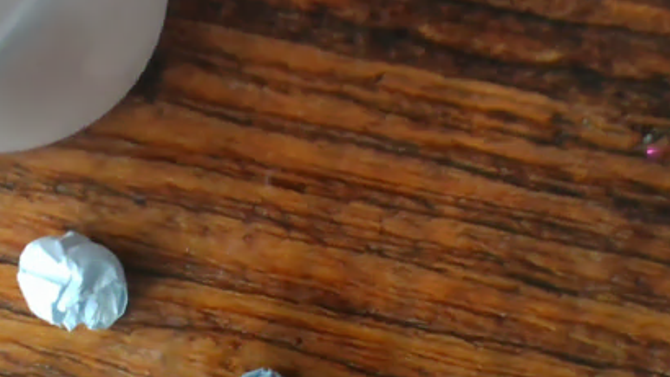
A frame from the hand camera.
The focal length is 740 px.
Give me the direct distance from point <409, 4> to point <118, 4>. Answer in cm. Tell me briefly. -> Somewhere around 11.7 centimeters.
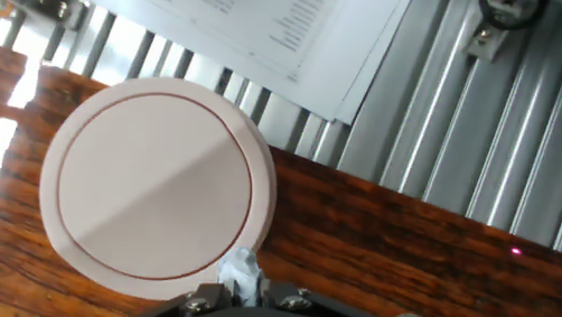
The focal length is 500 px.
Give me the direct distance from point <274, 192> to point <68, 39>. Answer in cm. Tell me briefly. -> Somewhere around 26.9 centimeters.
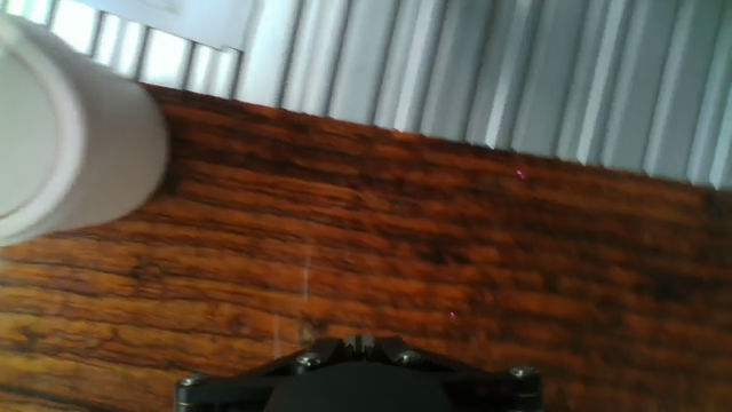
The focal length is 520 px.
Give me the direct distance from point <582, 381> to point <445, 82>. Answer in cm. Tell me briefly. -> Somewhere around 27.8 centimeters.
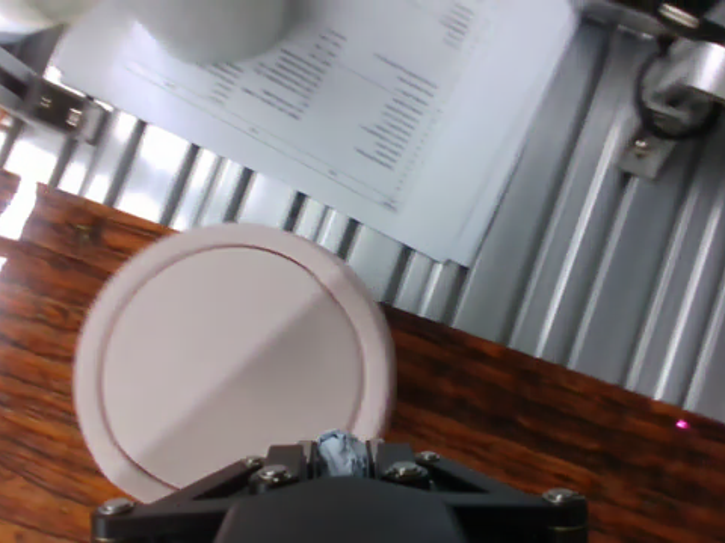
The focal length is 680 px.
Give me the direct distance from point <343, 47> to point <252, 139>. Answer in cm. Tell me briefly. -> Somewhere around 8.7 centimeters.
